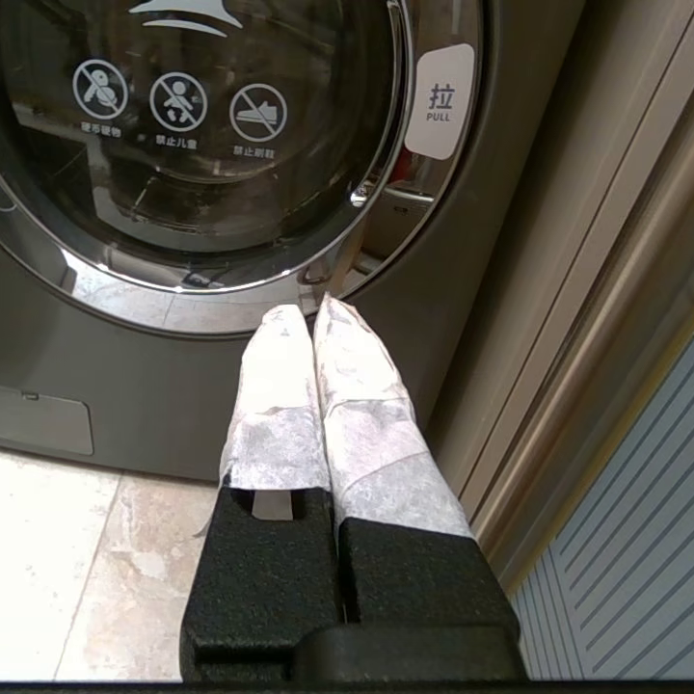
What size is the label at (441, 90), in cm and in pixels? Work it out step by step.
Actual size ≈ 9.5 cm
Edges: (431, 157), (449, 48)
Size in pixels = √((449 - 431)² + (157 - 48)²) = 110 px
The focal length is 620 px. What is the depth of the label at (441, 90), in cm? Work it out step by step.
Distance = focal length · actual size / size in pixels = 620 · 9.5 / 110 = 53.5 cm
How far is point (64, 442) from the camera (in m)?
0.89
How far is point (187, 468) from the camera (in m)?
0.90
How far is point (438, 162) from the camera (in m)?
0.60
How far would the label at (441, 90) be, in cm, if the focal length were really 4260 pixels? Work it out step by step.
Distance = focal length · actual size / size in pixels = 4260 · 9.5 / 110 = 367.9 cm
